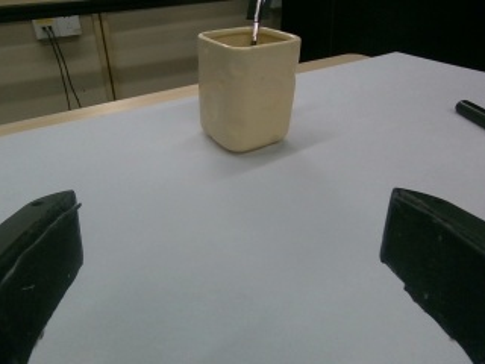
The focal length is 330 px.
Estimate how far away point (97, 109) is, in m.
0.514
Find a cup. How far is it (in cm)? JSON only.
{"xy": [246, 72], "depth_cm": 29.1}
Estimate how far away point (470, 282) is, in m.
0.066
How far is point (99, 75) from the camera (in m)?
1.432
